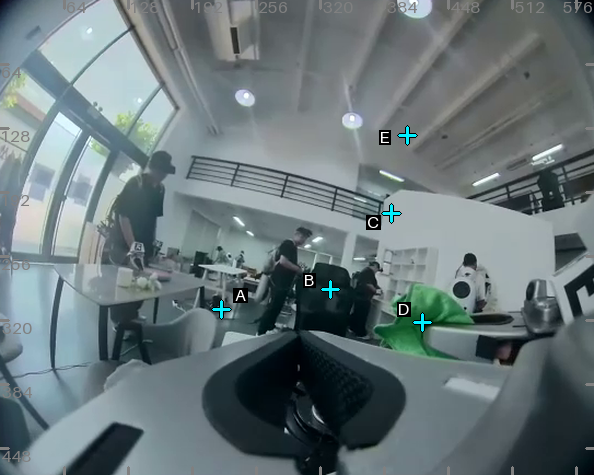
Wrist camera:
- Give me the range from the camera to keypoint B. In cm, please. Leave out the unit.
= 125
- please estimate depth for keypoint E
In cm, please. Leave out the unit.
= 445
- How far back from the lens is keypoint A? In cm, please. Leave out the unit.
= 228
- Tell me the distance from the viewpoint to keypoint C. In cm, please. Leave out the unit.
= 406
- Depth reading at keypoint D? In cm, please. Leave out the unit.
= 13
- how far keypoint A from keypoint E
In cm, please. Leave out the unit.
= 696
